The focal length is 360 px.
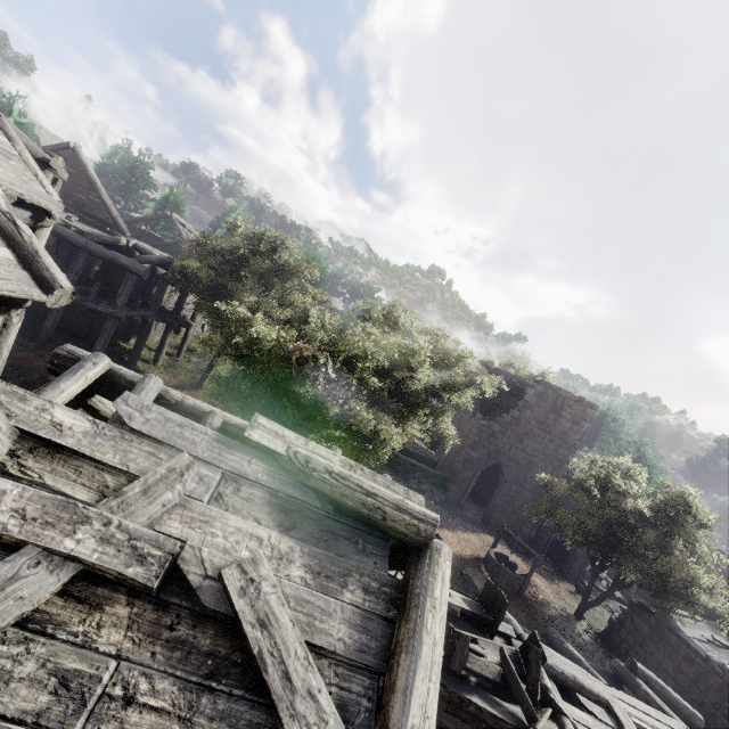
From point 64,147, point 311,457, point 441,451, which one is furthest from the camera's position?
point 441,451

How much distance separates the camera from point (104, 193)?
18.7 metres

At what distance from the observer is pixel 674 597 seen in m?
14.0

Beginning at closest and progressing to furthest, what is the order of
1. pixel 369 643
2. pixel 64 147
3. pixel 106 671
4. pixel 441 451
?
pixel 106 671, pixel 369 643, pixel 64 147, pixel 441 451

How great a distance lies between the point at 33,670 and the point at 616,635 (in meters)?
20.9

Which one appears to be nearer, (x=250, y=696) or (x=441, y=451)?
(x=250, y=696)

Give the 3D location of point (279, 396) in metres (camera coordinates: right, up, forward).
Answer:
(-2.75, -1.05, 11.81)

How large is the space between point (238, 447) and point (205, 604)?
1540mm

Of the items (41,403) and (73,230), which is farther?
(73,230)

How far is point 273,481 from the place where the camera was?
3.94m

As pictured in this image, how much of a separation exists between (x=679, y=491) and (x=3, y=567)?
20562mm

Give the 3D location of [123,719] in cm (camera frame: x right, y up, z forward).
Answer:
(-152, -224, 230)

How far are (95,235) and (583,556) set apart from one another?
33388 millimetres

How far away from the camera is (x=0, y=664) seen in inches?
87.8

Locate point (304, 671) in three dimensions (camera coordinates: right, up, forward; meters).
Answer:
(-0.46, -2.35, 2.79)

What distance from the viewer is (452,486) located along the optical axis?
22594mm

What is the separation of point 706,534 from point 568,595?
9185mm

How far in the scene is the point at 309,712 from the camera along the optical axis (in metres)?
2.65

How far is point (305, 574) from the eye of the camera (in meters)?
3.41

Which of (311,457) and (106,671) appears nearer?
(106,671)

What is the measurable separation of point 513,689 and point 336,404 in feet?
22.9

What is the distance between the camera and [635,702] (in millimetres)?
8703

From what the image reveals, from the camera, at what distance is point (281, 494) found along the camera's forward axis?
3.90 meters
